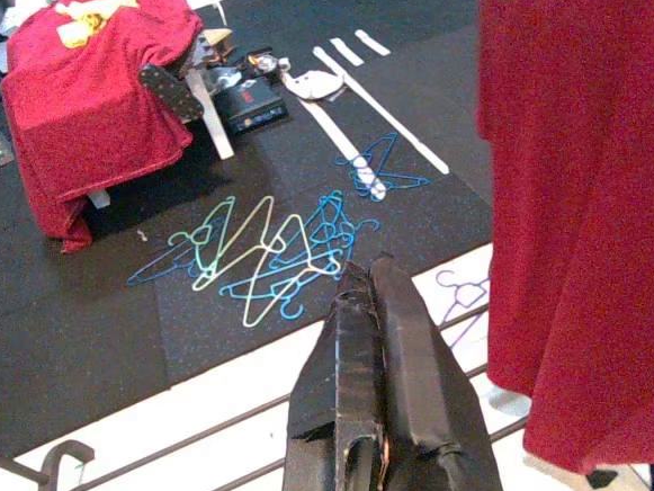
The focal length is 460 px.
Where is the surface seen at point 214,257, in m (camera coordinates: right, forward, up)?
(-0.303, 1.246, -0.033)

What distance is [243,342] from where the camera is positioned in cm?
104.6

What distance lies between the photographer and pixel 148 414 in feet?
3.207

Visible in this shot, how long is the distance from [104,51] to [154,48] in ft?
0.496

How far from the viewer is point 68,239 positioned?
135.7 cm

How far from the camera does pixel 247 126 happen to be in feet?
5.349

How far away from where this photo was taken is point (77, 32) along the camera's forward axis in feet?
4.062

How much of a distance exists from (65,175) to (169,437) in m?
0.720

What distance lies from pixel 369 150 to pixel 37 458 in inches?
44.98

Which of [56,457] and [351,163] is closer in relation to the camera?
[56,457]

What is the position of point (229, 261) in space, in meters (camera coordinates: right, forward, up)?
(-0.258, 1.222, -0.044)

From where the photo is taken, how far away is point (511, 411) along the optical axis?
2.791 ft

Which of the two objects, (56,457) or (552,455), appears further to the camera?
(56,457)

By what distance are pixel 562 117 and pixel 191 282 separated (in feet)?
3.303

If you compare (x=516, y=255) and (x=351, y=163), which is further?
(x=351, y=163)

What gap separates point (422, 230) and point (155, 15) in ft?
3.101

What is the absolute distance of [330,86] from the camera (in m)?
1.738

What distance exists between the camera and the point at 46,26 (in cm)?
130.7

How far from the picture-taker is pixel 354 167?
4.578 ft

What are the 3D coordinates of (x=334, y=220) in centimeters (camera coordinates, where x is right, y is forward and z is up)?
(2.2, 125.6, 6.8)

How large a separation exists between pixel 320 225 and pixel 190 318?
0.408 metres

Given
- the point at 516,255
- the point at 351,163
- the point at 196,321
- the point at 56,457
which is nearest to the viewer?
the point at 516,255

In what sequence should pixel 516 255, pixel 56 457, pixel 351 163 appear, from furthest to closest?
1. pixel 351 163
2. pixel 56 457
3. pixel 516 255
